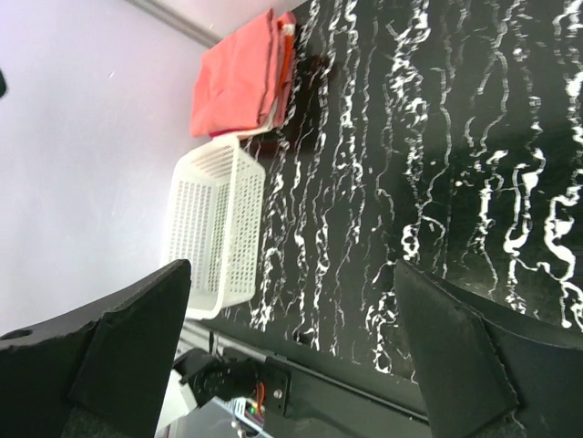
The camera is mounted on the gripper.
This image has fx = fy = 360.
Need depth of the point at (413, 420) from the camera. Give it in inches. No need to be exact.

about 17 inches

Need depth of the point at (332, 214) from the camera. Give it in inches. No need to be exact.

about 24 inches

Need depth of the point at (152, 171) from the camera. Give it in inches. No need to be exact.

about 33 inches

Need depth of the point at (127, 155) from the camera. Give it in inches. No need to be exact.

about 32 inches

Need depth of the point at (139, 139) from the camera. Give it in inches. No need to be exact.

about 32 inches

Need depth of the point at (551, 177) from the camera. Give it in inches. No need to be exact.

about 15 inches

